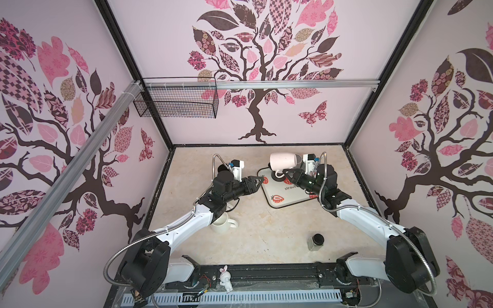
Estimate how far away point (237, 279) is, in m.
0.76
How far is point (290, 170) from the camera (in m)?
0.78
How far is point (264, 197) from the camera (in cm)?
97.9
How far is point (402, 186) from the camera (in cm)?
83.4
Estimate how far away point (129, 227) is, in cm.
85.2
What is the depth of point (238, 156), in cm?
118.3
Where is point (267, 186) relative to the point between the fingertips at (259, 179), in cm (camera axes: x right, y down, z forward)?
5.7, 6.0, 24.8
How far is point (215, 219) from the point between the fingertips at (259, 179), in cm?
26.3
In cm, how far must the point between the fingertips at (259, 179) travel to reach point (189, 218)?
35.4
